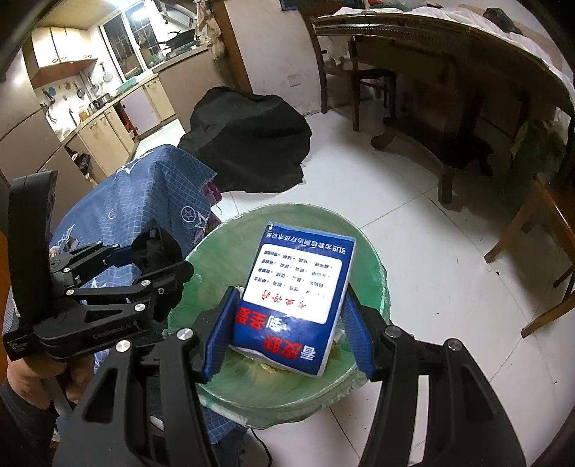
**How far from the camera would you say the point at [326, 219] is?
(1) 18.3 cm
(2) 26.0 cm**
2

**The point at [383, 138] or the point at [398, 316]: which one is nearer the camera?
(1) the point at [398, 316]
(2) the point at [383, 138]**
1

**camera to the point at [320, 338] distance pls
(1) 17.2 cm
(2) 8.7 cm**
2

**Answer this for the image: the point at [358, 59] closer to the camera than the point at [117, 278]?
(1) No
(2) Yes**
1

